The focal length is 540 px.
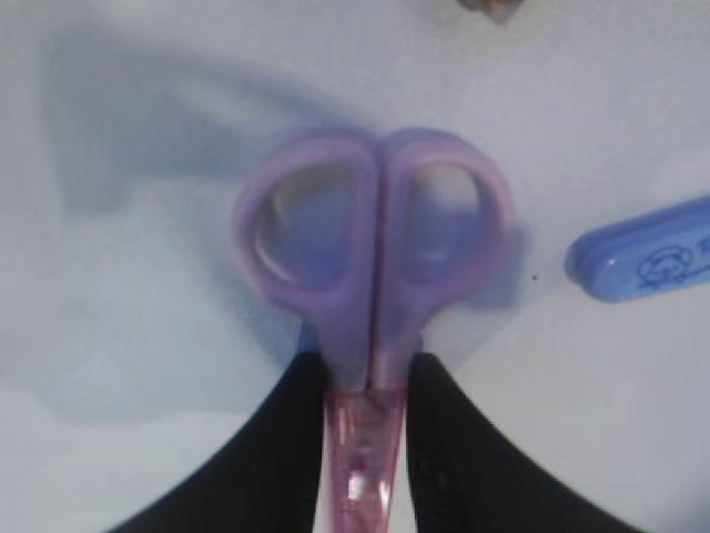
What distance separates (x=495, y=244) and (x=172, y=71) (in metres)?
0.069

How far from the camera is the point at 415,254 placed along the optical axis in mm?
112

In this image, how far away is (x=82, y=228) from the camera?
4.00 inches

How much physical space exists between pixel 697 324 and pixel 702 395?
2.5cm

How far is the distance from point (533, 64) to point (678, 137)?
0.035 m

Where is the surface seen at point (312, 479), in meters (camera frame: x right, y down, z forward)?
(-0.008, 0.041, 0.098)

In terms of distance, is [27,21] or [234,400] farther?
[234,400]

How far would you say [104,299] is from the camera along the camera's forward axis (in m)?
0.109

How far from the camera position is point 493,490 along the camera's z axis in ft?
0.230

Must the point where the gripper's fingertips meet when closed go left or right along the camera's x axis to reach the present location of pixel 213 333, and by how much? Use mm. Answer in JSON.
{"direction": "left", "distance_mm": 33}

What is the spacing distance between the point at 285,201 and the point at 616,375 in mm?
93

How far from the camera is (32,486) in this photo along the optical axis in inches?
5.15

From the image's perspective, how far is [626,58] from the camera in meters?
0.098

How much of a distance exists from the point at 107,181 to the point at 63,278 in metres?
0.023

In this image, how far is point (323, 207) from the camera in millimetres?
104

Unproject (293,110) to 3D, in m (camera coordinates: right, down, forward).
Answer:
(-0.011, -0.024, 0.095)

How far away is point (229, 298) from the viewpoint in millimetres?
112

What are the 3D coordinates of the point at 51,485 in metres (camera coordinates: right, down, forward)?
(-0.072, 0.057, 0.131)

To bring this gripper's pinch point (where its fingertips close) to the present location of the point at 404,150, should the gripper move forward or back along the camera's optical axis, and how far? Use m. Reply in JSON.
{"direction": "back", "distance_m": 0.021}

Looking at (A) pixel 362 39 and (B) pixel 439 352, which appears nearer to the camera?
(A) pixel 362 39

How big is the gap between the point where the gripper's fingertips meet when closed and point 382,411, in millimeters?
8

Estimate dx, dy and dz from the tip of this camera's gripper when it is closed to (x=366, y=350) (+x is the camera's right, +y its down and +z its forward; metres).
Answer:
(0.000, -0.013, -0.001)

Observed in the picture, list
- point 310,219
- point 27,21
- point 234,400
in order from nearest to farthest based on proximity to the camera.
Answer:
point 27,21, point 310,219, point 234,400

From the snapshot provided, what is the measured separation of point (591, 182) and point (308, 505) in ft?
0.266

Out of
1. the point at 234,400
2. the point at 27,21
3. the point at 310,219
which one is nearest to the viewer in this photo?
the point at 27,21

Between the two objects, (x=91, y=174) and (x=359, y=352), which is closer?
(x=91, y=174)

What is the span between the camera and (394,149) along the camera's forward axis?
100 millimetres
